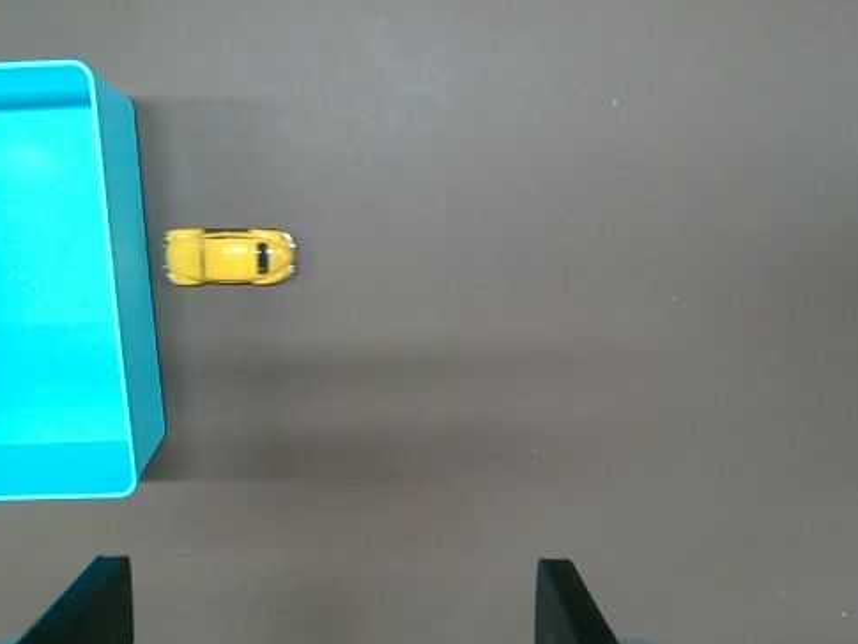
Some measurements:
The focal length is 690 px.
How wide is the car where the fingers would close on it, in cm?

Close to 4.3 cm.

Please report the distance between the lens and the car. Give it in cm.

I'd say 55.8 cm.

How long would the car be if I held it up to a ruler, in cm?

It's about 10.7 cm long.

